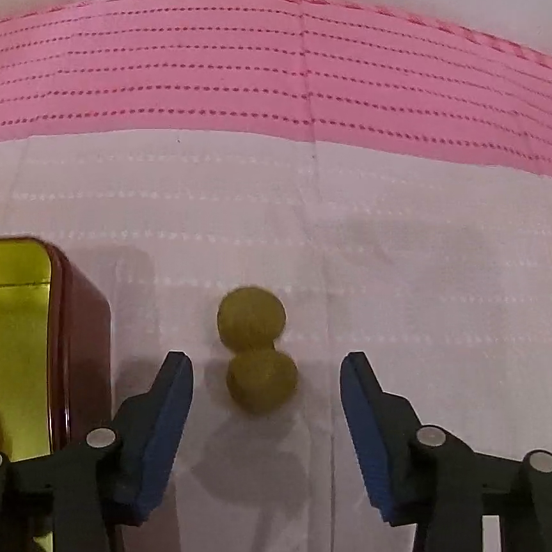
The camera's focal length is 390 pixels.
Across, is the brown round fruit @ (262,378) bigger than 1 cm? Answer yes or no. Yes
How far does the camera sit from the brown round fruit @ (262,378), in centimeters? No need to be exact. Looks like 13 cm.
